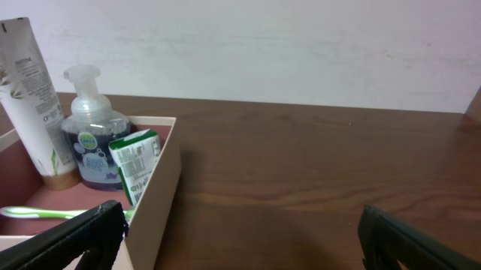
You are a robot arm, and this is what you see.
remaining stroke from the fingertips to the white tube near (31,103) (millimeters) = 184
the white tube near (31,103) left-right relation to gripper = left
